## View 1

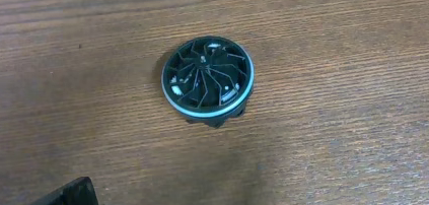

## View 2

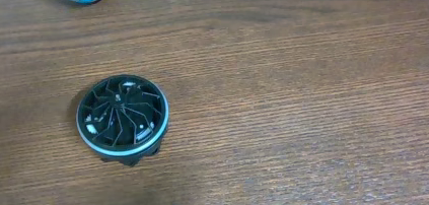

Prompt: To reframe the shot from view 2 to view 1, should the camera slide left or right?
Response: Left.

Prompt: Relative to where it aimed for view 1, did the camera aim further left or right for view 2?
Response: Right.

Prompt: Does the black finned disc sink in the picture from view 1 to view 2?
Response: Yes.

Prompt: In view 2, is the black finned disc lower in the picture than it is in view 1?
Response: Yes.

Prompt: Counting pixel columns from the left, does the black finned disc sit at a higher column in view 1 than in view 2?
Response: Yes.

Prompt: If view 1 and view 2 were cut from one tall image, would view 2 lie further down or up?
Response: Up.

